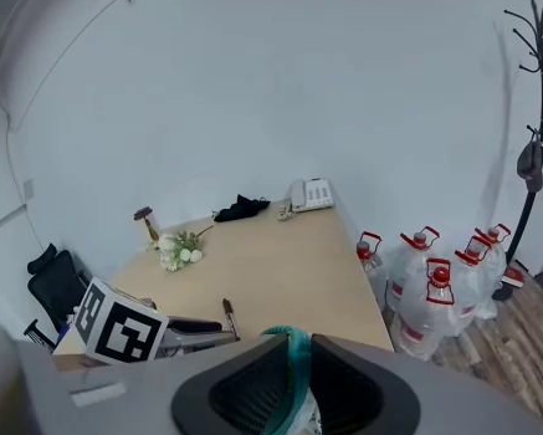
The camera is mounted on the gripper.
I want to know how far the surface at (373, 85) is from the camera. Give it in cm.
65.3 cm
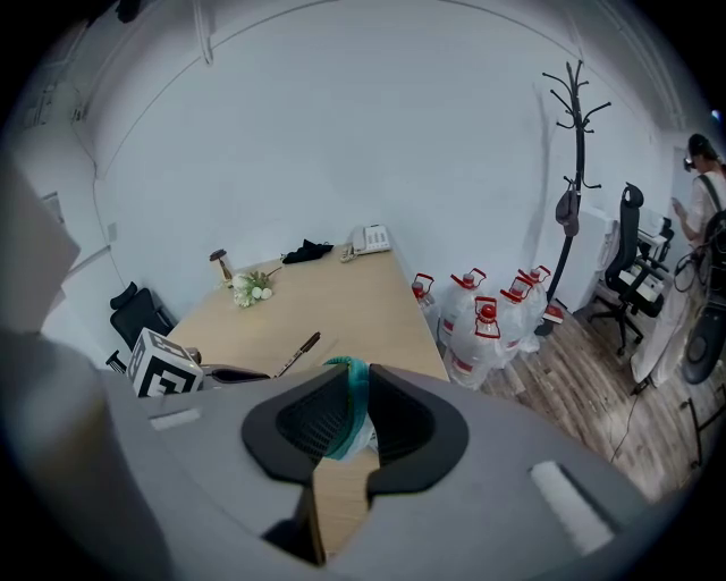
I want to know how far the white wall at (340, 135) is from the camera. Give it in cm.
63.1 cm
